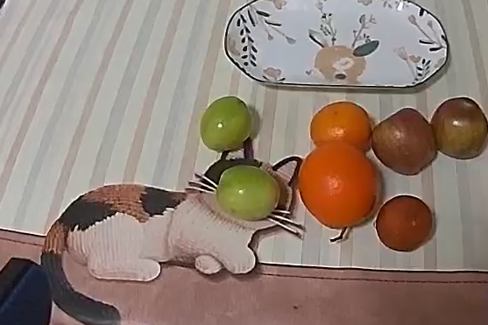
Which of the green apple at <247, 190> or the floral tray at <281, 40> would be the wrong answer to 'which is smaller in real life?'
the floral tray
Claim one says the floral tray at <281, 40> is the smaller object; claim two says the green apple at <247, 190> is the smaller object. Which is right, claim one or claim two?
claim two
